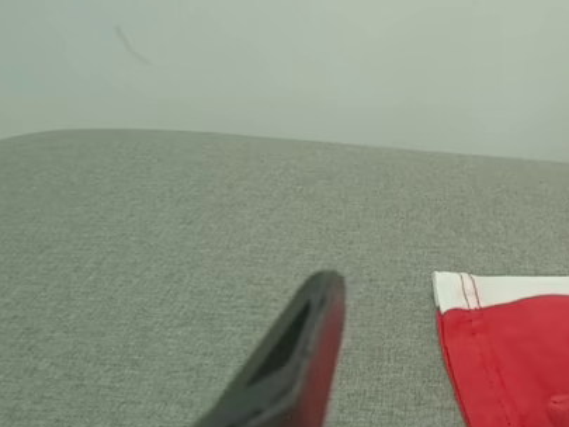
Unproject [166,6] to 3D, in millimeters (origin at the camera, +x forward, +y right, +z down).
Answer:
(638, -95, -174)

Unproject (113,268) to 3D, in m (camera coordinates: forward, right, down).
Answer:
(0.333, -0.074, 0.026)

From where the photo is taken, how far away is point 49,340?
0.949 ft

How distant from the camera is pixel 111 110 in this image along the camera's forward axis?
0.685 metres

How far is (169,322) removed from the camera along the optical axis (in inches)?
11.53

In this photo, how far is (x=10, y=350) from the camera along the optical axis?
287 millimetres

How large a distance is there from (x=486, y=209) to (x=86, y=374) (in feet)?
0.706

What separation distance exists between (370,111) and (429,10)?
10.3cm

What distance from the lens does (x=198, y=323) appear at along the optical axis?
0.949 ft

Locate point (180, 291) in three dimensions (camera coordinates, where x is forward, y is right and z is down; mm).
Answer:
(311, -43, 34)

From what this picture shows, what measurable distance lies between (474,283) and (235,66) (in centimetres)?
41.2

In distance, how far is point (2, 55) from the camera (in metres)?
0.685

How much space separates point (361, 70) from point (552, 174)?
248mm

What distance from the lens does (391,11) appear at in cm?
59.8

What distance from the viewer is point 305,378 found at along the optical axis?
8.6 cm

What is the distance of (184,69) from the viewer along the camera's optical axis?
2.152 ft

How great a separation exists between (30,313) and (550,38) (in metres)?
0.467
